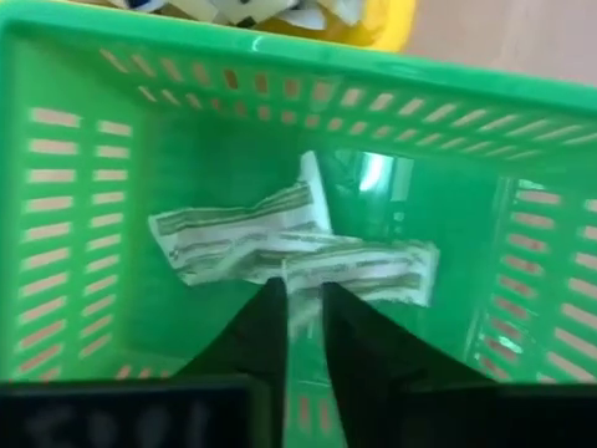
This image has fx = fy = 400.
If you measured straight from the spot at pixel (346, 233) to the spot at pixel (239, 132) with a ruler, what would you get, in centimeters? Around 4.9 cm.
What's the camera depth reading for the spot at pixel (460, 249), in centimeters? Estimated at 14.1 cm.
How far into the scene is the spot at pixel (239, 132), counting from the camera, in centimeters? About 13.2 cm from the camera.
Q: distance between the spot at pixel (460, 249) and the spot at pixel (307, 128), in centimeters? About 6.7 cm apart.
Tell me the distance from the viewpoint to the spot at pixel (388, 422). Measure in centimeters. Depth: 6.3 cm.
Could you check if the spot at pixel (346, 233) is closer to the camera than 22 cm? Yes.
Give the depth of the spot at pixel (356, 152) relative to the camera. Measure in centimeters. About 13.4 cm.
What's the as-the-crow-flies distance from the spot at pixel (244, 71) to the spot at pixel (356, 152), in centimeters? That's roughly 5.8 cm.
